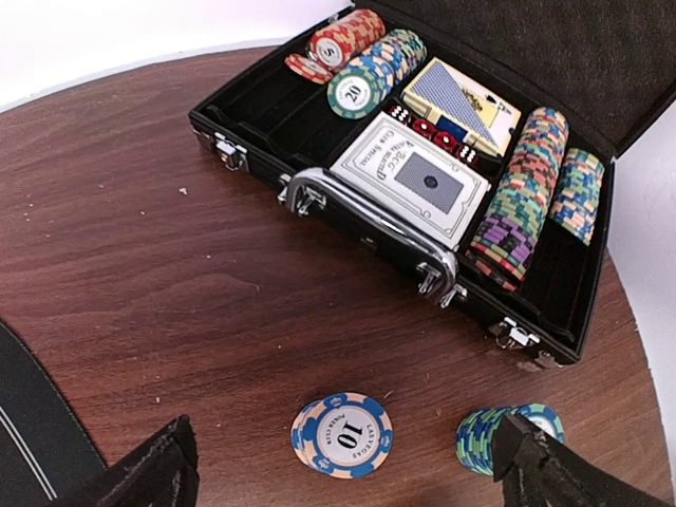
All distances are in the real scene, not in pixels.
### Checking: how far is the spot at (x=390, y=264) from the spot at (x=146, y=307)? Roughly is fine.
15 centimeters

### I'm wondering how far the spot at (x=270, y=199) is from the spot at (x=404, y=488). Roughly is fine.
20 centimeters

### What distance is the spot at (x=336, y=364) from the camera at? Roughly is fine.
19 centimeters

### Please tell me the depth of the spot at (x=270, y=199) as seen from the camera. Roughly is fine.
23 centimeters

### In this image, which is closer: the spot at (x=531, y=297) or the spot at (x=404, y=488)?
The spot at (x=404, y=488)

### Along the viewing direction, how far away is the spot at (x=428, y=451)? Roughly is fine.
18 centimeters

